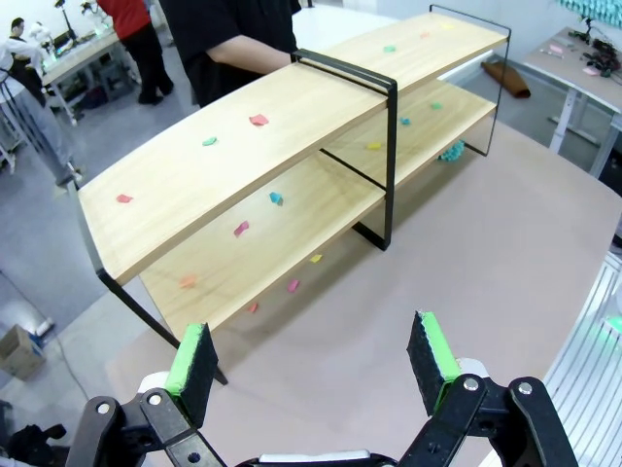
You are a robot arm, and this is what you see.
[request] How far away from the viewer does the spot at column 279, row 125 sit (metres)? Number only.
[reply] 0.42
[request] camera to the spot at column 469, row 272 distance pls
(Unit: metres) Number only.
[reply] 0.64
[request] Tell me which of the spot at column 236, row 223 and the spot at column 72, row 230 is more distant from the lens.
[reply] spot at column 72, row 230
